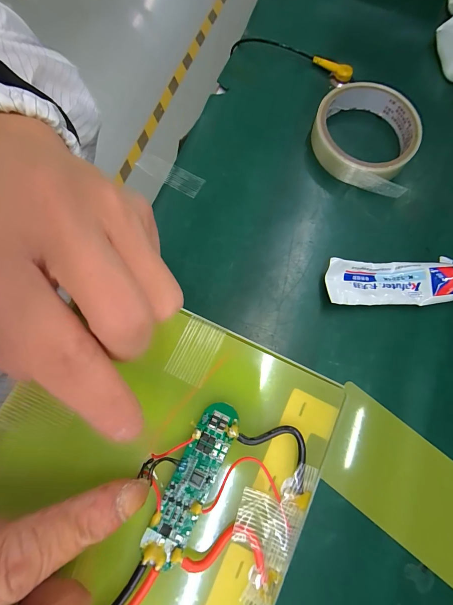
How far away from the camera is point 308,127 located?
0.858 feet

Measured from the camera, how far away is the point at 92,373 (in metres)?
0.095

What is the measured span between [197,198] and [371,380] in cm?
20.2

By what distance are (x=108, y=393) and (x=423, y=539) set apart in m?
0.227

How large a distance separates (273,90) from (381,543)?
0.378 meters

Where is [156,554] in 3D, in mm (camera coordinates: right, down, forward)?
(-28, 102, 119)

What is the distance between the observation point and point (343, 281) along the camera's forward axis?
219mm

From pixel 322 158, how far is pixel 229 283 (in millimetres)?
140

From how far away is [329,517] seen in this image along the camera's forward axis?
0.611 ft

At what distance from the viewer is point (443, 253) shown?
22.9 cm

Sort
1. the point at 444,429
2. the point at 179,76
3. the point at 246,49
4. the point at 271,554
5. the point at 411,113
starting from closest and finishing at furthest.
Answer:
the point at 271,554 < the point at 444,429 < the point at 411,113 < the point at 246,49 < the point at 179,76

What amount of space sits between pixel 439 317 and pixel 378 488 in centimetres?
13.4

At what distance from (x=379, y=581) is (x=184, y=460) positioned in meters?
0.165

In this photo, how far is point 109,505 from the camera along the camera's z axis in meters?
0.112

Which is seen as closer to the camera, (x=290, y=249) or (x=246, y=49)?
(x=290, y=249)

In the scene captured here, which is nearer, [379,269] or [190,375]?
[190,375]

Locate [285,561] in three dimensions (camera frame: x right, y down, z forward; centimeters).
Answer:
(2.5, 10.9, 11.9)

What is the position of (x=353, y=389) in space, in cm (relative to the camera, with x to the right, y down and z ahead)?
(9.4, 6.4, 20.4)

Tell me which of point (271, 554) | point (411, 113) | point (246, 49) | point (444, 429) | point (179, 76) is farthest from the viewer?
point (179, 76)

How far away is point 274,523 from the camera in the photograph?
122mm

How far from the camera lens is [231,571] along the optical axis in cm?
12.0

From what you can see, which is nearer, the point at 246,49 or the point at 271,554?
the point at 271,554

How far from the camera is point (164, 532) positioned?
12.2cm
